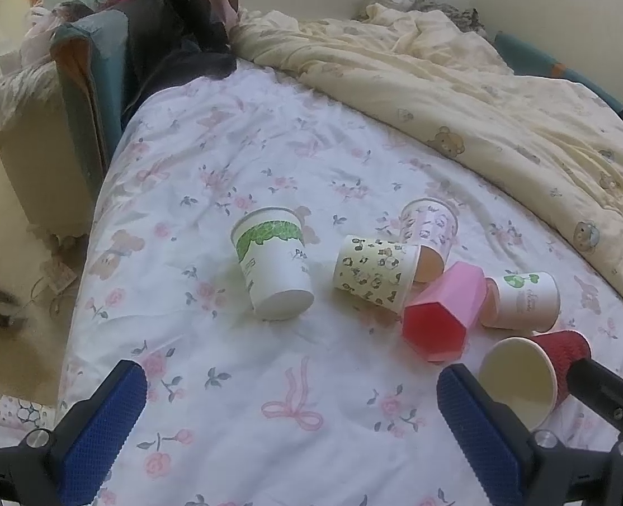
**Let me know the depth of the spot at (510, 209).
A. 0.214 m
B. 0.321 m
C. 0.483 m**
C. 0.483 m

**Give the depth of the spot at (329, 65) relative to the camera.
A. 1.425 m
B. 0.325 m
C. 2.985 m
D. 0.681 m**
D. 0.681 m

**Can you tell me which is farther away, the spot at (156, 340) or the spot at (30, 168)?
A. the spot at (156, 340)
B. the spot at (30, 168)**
B. the spot at (30, 168)

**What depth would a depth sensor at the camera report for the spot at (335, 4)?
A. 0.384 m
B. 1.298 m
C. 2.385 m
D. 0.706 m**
B. 1.298 m

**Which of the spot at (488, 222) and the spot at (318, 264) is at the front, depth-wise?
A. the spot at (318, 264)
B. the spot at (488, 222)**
A. the spot at (318, 264)

